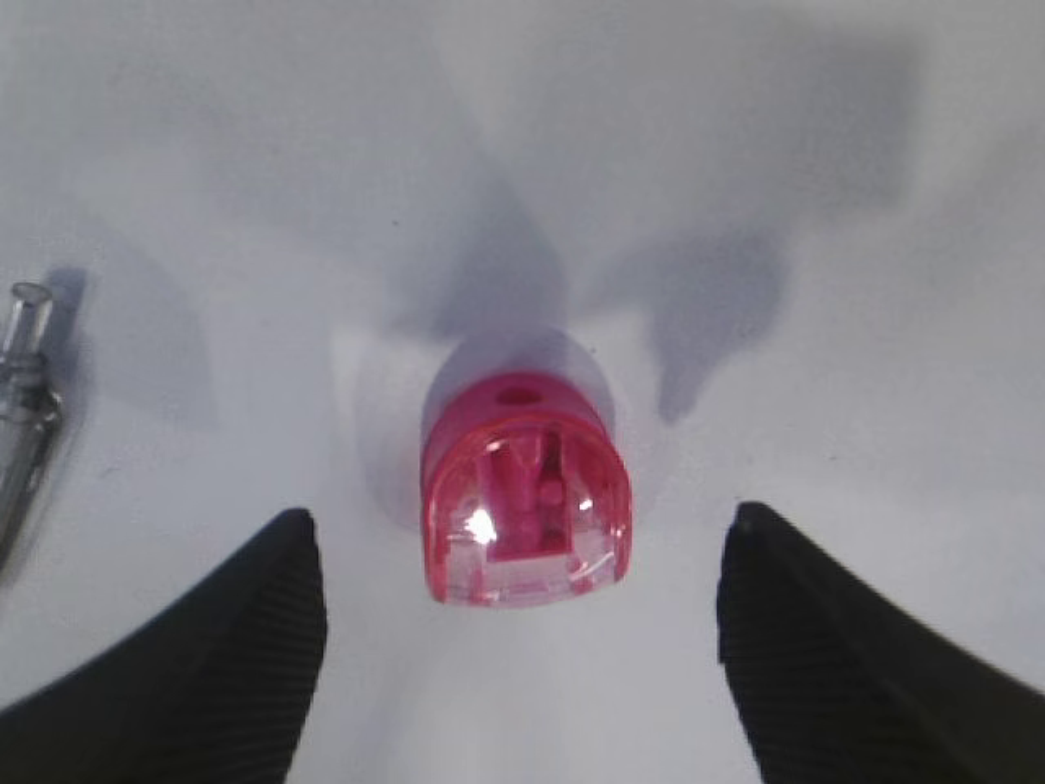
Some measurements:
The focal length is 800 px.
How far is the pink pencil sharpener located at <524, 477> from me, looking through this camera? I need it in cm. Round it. Roughly 14 centimetres.
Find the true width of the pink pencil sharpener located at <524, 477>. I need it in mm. Close to 35 millimetres.
